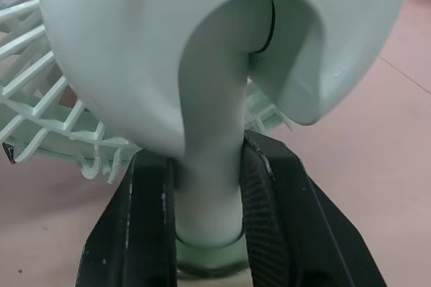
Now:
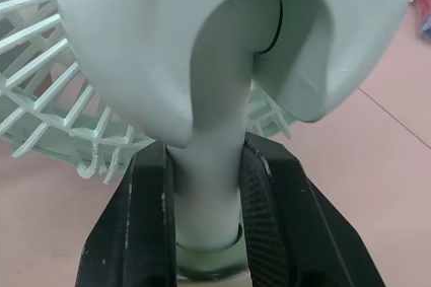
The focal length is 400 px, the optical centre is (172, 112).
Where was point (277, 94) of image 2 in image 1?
on the gripper
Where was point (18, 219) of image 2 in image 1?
hidden
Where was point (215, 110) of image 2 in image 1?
moved
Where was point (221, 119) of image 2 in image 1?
moved
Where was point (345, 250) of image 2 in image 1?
on the gripper
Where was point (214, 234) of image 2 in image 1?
moved
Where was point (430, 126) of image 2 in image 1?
out of view
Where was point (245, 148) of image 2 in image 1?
on the gripper
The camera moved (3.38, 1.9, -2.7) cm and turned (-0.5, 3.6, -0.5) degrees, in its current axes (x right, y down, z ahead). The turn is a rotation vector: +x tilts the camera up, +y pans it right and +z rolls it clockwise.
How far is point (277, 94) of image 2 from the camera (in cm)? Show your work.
Same point in image 1: it moves with the camera, so can't triangulate
Depth by eye ≈ 7.0 cm
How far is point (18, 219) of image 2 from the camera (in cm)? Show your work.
Same point in image 1: hidden, so can't triangulate
Depth by eye ≈ 22.7 cm
